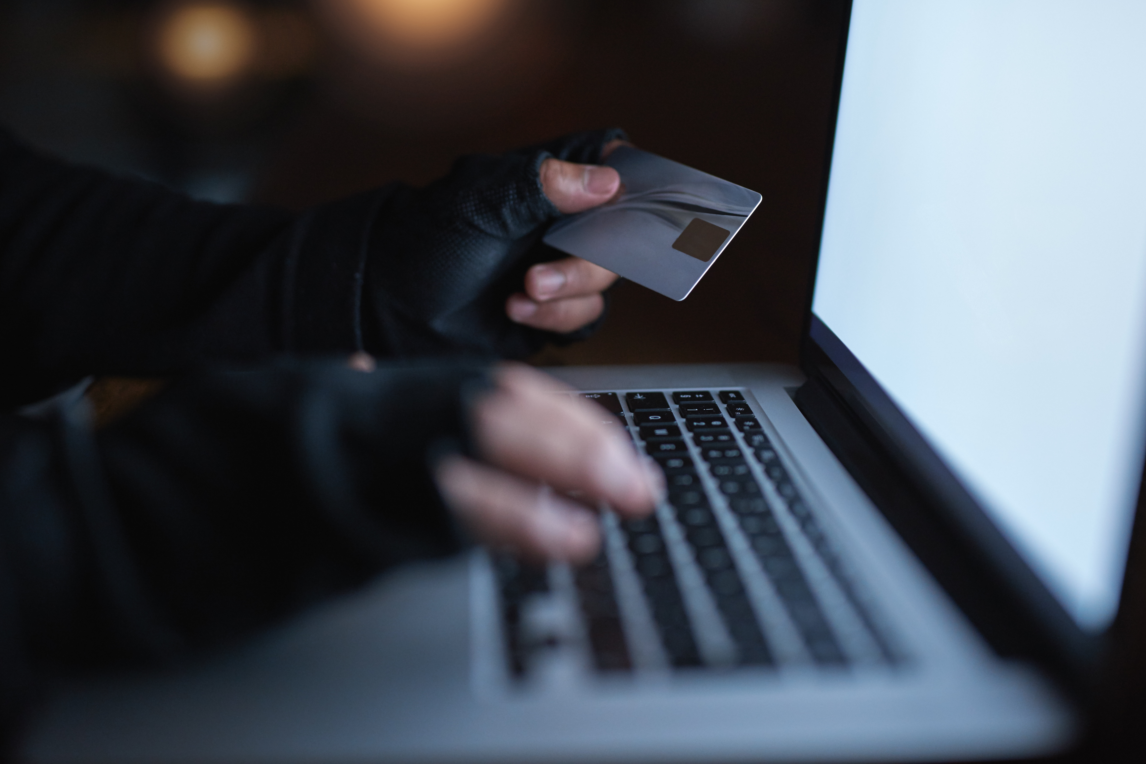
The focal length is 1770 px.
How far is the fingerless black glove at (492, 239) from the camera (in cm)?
76.5
